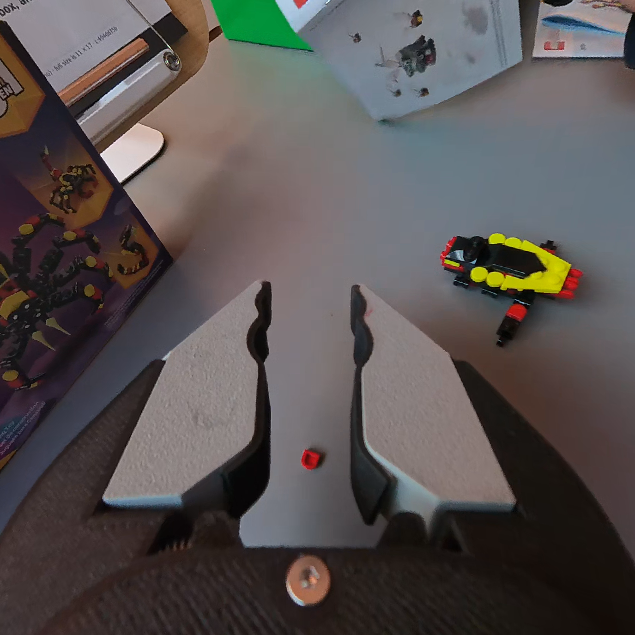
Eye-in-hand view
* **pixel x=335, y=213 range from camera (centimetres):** 25.8
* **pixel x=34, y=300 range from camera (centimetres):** 18.0
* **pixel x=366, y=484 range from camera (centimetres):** 7.5
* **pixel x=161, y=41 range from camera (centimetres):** 26.8
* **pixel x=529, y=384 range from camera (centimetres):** 17.9
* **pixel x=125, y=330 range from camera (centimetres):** 23.1
